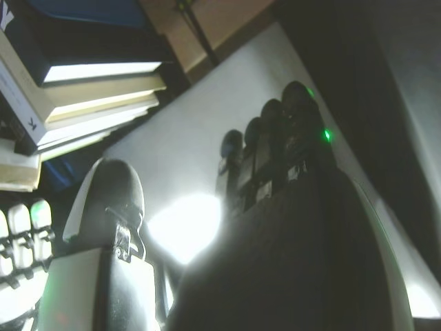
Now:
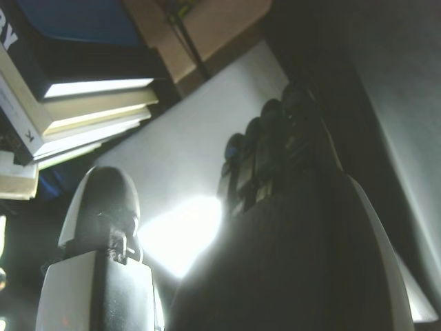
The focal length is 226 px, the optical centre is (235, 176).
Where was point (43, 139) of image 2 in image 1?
[46, 127]
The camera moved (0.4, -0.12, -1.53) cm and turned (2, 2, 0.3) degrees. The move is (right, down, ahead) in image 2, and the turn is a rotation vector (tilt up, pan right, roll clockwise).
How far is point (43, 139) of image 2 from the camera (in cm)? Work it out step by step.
Same point in image 1: (46, 127)
Lens distortion: small
Corrected for the turn = (46, 127) rotated by (-2, -2, -0.3) degrees = (33, 135)
Parallax in x = 33 − 43 = -10 px
Pixels from centre = 33 − 235 = -202 px
Depth = (focal length × move right − pixels from centre × move ahead) ÷ parallax = (226 × 0.4 − (-202) × (-1.53)) ÷ (-10) = (90.4 − 309.06) ÷ (-10) = -218.66 ÷ (-10) = 21.9 cm
